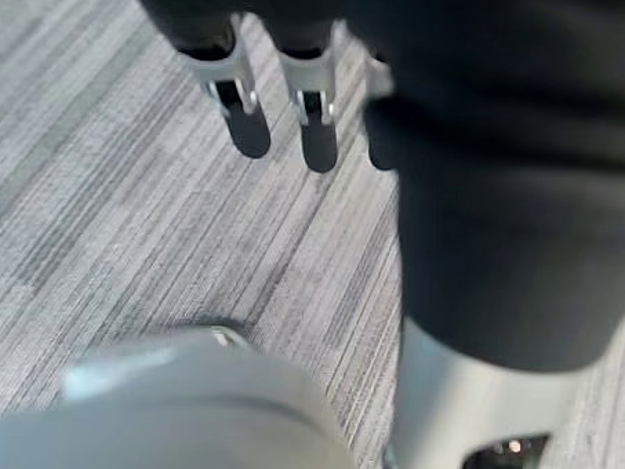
how far away is the spot at pixel [284, 355] from the camera in this shot
A: 16.0 inches
B: 22.6 inches
Answer: B
What's the distance to the spot at pixel [279, 171] from the camera position?
A: 13.0 inches
B: 3.2 inches
C: 6.5 inches
D: 26.1 inches
Answer: D
Estimate the camera's range to the spot at pixel [577, 46].
A: 3.0 inches
B: 7.3 inches
C: 4.7 inches
Answer: A
Work out how far the spot at pixel [624, 447] is from the camera's viewpoint.
A: 12.2 inches
B: 122.8 inches
C: 56.9 inches
D: 26.4 inches
Answer: D
Who's closer to the camera, the spot at pixel [233, 58] or the spot at pixel [87, 75]?
A: the spot at pixel [233, 58]
B: the spot at pixel [87, 75]
Answer: A
Report the point-to-point distance between the spot at pixel [87, 75] and the spot at pixel [577, 46].
A: 15.7 inches
B: 26.2 inches
Answer: B
If I'm looking through this camera, how far away is the spot at pixel [478, 119]?
A: 1.7 inches
B: 2.4 inches
C: 3.5 inches
D: 1.2 inches
Answer: C
